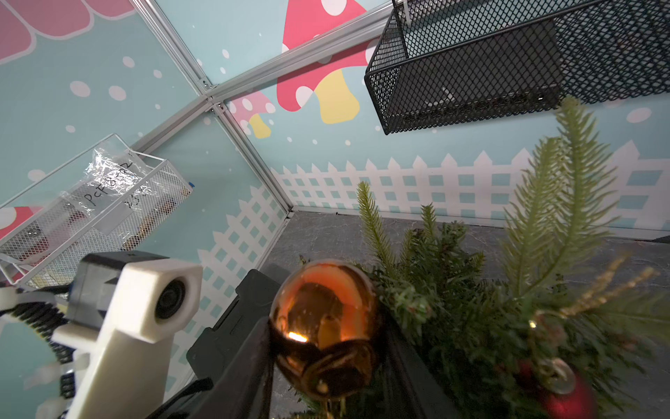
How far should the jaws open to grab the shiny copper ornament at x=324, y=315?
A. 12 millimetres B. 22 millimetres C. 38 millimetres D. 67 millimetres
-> C
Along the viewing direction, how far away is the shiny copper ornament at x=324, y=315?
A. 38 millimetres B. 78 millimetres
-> B
